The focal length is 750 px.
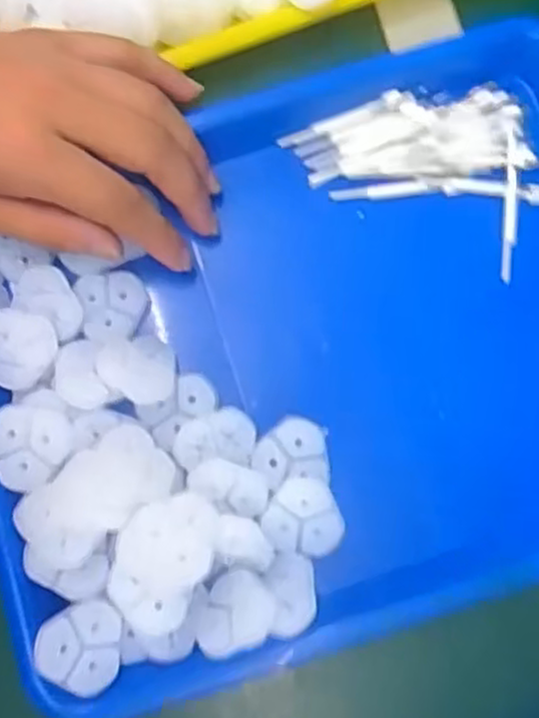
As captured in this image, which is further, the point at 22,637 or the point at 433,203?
the point at 433,203

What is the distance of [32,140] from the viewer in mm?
290

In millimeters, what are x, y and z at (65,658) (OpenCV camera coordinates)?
(-86, 124, 325)

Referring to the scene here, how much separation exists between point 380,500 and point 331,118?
0.617 feet

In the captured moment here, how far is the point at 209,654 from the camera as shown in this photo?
330mm

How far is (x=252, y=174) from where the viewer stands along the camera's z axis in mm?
375

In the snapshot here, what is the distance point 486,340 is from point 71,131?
0.218 m

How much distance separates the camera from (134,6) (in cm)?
35.8

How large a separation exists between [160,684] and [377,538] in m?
0.113

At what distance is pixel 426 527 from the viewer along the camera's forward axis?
355 mm

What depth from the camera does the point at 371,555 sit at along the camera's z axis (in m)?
0.355

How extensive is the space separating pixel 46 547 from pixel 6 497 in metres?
0.030

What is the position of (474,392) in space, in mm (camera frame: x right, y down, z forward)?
(99, 15, 370)

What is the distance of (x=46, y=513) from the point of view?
12.76 inches

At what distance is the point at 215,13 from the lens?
363 millimetres

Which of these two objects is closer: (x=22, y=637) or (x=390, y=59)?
(x=22, y=637)

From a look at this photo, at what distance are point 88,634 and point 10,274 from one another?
6.60 inches

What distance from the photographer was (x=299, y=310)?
378mm

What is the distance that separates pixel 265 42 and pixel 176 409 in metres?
0.187

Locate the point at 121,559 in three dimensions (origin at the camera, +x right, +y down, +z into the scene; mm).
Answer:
(-63, 84, 327)

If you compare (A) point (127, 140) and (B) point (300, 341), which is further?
(B) point (300, 341)
